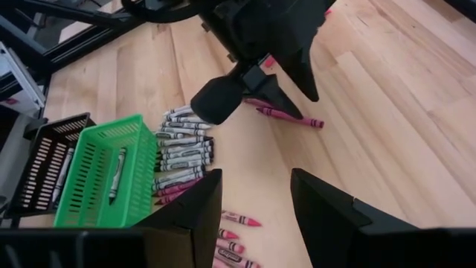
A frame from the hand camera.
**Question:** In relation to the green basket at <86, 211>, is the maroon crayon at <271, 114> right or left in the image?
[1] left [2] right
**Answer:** [2] right

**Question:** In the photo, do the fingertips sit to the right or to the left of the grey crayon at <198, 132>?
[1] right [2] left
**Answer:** [1] right

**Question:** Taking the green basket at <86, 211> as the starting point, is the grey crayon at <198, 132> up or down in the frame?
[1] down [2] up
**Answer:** [2] up

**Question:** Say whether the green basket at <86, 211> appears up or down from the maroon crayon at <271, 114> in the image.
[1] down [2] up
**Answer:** [1] down

